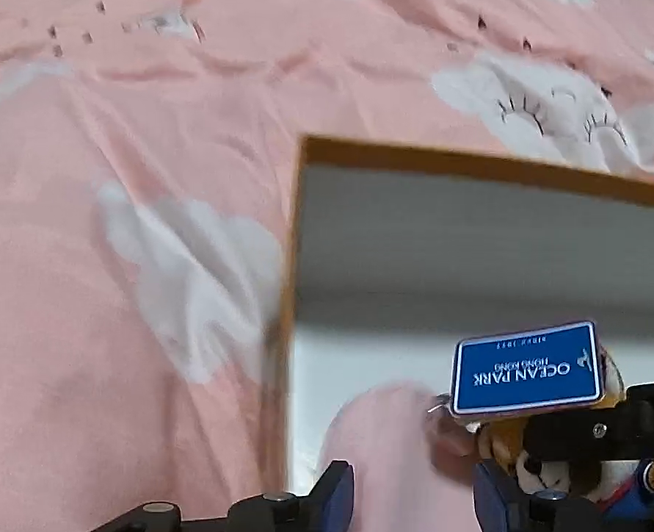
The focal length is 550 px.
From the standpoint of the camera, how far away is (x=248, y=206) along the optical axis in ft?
1.02

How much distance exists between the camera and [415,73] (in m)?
0.45

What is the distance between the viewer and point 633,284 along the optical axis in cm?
31.3

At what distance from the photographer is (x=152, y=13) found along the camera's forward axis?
53.7 centimetres

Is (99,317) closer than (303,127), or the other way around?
(99,317)

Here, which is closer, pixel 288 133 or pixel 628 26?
pixel 288 133

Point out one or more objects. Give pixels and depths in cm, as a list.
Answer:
- pink bed (47, 220): 22.6 cm

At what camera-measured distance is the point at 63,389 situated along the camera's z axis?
16.7cm

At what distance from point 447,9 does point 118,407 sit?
59.2cm

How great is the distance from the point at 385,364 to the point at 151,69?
0.33m

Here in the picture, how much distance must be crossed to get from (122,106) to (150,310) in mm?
176

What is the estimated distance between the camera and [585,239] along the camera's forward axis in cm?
28.4

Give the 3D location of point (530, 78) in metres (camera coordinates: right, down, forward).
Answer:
(0.179, -0.177, 0.460)

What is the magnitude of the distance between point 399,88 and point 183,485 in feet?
1.16

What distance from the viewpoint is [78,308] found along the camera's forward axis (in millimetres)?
196

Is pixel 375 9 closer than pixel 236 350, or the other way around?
pixel 236 350

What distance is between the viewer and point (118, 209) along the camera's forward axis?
0.853 feet

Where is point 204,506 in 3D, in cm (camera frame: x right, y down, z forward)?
(-5.1, 9.1, 19.6)
